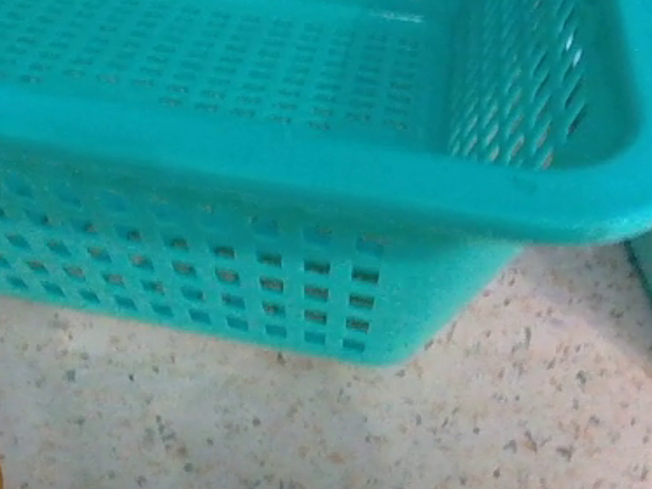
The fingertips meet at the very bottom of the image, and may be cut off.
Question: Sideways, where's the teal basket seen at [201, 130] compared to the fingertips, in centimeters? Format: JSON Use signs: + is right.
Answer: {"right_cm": -2.1}

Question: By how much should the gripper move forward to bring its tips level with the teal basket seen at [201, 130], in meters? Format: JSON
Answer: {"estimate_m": 0.034}

